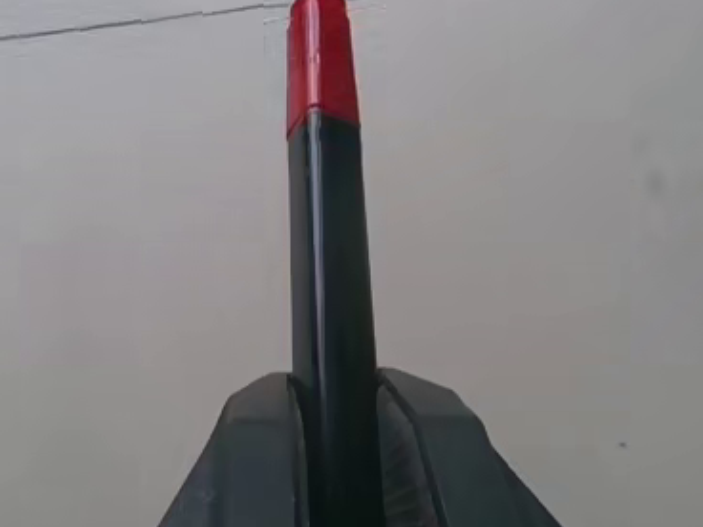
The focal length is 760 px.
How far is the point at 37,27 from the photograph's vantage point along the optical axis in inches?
9.61

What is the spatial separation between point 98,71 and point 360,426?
0.189 meters

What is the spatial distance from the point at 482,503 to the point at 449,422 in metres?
0.011

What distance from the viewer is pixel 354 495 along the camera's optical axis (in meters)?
0.079

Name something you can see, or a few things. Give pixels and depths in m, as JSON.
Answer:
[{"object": "dark barrel", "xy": [333, 296], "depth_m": 0.096}, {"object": "red cap", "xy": [321, 58], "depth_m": 0.118}]

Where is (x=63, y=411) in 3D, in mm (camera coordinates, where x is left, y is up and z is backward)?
(62, -32, -154)

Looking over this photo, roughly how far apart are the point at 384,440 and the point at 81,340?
107 millimetres

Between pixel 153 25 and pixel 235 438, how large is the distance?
0.219m

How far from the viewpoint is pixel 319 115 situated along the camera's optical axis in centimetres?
11.1

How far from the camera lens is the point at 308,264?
0.099 meters

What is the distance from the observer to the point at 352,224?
103 mm

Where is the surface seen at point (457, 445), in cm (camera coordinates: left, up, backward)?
(-1.0, -1.8, -7.3)

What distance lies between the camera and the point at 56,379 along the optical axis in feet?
0.523

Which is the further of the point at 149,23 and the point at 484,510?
the point at 149,23

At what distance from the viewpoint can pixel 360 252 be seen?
101mm

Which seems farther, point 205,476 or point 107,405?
point 107,405

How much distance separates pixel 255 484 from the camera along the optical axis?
0.217ft

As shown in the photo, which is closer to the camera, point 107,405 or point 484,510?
point 484,510
